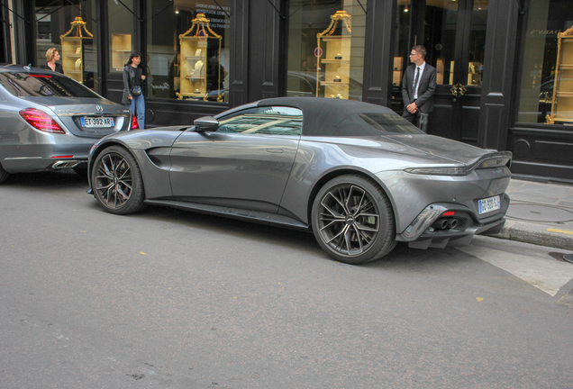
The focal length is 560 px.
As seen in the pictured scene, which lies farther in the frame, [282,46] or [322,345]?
[282,46]

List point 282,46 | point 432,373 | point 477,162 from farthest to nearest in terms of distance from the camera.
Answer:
point 282,46
point 477,162
point 432,373

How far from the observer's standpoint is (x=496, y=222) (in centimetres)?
480

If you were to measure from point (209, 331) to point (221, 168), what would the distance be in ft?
7.66

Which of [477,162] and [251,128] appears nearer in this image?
[477,162]

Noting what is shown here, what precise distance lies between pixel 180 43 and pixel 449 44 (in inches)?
240

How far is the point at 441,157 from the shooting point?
4.45 meters

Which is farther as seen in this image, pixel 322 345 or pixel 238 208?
pixel 238 208

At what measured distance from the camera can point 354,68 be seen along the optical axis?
1028 centimetres

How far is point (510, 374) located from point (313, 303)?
4.34 ft

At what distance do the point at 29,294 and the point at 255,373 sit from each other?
1.83 metres

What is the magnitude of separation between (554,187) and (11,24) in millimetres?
15376

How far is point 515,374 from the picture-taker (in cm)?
286

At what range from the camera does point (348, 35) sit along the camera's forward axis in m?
10.3

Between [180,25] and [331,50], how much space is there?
410 cm

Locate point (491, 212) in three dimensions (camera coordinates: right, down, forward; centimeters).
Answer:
(173, 15, 471)

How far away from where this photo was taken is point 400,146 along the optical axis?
15.3ft

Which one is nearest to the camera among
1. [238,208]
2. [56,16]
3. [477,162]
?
[477,162]

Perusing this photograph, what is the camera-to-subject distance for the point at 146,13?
13.3m

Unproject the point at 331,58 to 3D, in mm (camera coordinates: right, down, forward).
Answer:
(855, -2600, 10695)

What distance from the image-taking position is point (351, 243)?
4.75m

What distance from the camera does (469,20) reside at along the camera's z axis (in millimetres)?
9781

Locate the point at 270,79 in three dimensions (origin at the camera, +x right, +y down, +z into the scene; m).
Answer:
(-0.31, -2.27, 11.00)
